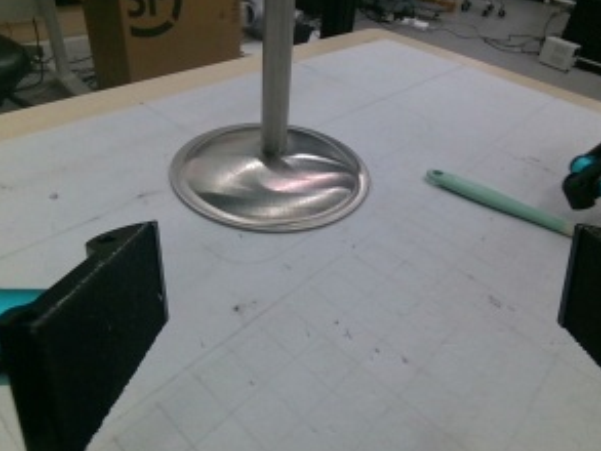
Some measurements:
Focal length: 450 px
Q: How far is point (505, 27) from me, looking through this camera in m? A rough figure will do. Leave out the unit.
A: 3.4
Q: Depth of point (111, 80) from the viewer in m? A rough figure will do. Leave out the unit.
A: 1.6
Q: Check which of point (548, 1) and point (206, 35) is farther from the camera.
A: point (548, 1)
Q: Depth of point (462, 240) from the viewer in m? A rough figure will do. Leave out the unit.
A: 0.3
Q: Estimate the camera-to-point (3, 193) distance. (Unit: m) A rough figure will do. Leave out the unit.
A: 0.3
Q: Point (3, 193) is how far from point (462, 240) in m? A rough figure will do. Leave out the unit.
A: 0.3
